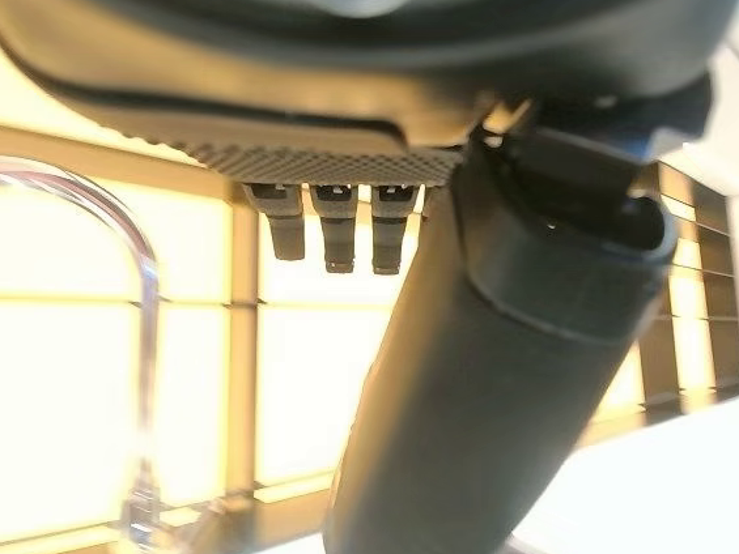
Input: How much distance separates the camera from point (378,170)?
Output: Approx. 78 mm.
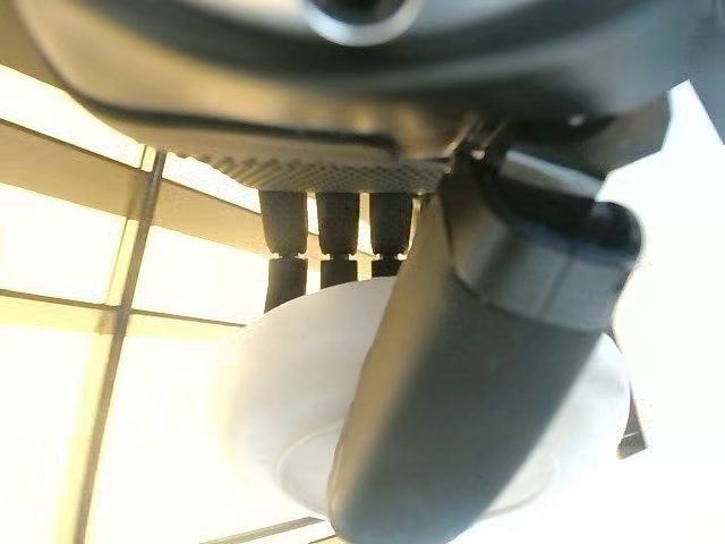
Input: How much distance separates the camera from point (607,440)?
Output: Approx. 113 mm.
